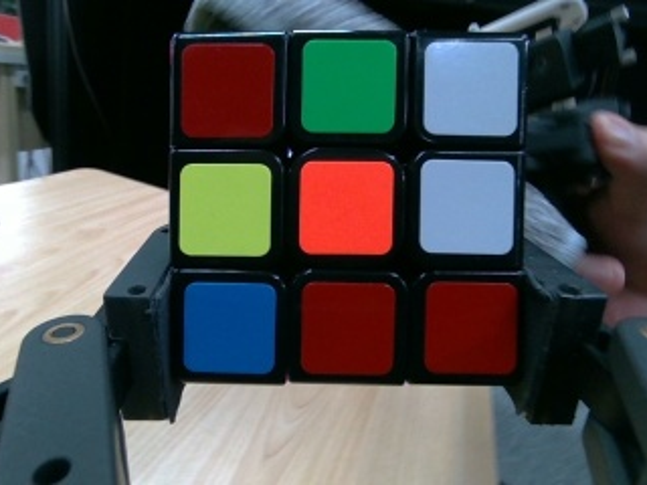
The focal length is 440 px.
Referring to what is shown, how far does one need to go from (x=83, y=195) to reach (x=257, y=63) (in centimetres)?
56.0

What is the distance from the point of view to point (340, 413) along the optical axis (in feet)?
0.968

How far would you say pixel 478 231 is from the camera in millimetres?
81

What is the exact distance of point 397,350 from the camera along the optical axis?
3.25 inches

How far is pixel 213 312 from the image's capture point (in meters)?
0.080

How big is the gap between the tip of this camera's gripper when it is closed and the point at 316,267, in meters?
0.030

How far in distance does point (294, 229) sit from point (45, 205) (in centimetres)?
53.1

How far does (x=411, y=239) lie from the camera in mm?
81

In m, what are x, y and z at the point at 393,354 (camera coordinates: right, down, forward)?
(0.013, 0.021, 0.083)

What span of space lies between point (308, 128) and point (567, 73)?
0.194 m

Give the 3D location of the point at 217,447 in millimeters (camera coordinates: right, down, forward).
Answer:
(-61, 117, 246)

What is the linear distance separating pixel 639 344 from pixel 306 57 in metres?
0.070

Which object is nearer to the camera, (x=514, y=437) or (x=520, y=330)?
(x=520, y=330)

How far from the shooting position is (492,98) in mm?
80

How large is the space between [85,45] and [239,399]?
4.655 feet

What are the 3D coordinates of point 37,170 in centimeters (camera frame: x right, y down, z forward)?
(-120.6, -30.3, 174.3)

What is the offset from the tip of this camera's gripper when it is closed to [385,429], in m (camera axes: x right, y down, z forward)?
(0.040, 0.120, 0.179)

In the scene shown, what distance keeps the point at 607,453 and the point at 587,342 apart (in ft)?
0.057

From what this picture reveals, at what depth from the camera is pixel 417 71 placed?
0.258 ft

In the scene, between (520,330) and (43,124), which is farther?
(43,124)

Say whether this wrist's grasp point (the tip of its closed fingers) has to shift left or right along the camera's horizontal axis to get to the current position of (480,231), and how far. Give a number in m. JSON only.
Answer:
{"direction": "right", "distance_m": 0.028}

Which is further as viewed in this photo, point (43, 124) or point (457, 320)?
point (43, 124)

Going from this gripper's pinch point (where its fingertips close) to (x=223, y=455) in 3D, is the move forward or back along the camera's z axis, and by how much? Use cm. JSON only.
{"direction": "forward", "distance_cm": 13.0}

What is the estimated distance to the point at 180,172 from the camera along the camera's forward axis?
7.8cm

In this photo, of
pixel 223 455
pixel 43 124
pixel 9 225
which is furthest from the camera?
pixel 43 124

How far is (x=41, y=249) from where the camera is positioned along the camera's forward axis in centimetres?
40.2

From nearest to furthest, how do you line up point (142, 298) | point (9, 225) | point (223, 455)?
point (142, 298) < point (223, 455) < point (9, 225)
